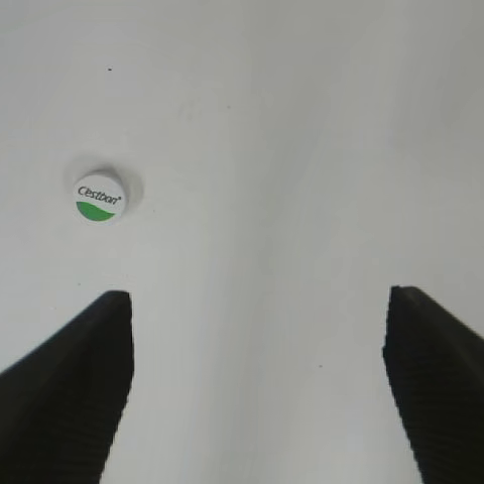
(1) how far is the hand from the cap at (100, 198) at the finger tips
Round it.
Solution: ~0.20 meters
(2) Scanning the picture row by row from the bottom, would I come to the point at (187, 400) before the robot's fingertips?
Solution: yes
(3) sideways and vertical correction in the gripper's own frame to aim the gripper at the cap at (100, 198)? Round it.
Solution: left 0.09 meters, down 0.03 meters
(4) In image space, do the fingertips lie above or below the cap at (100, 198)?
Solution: below
